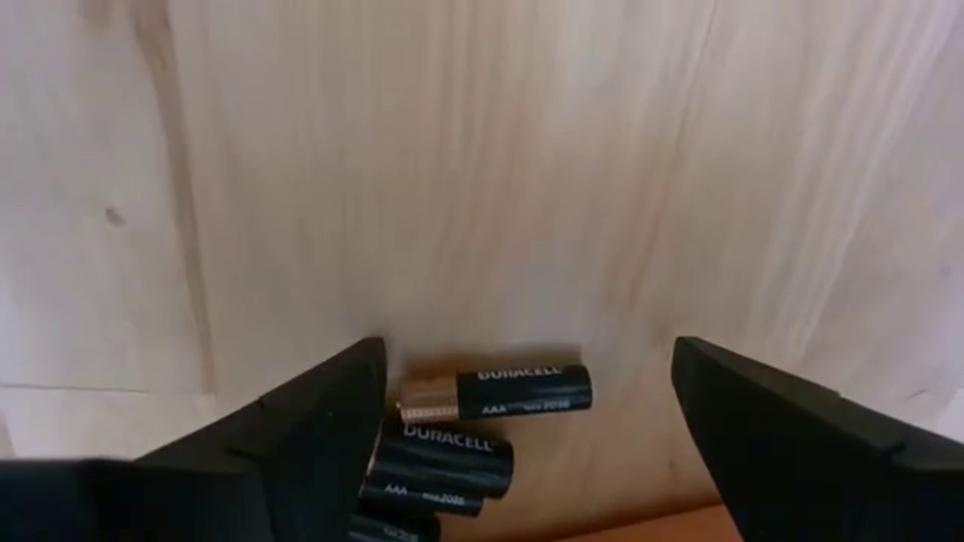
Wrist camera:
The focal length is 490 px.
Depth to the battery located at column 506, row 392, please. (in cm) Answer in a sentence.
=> The camera is separated from the battery located at column 506, row 392 by 10.7 cm.
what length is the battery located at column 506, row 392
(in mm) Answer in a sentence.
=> At its longest, the battery located at column 506, row 392 measures roughly 43 mm.
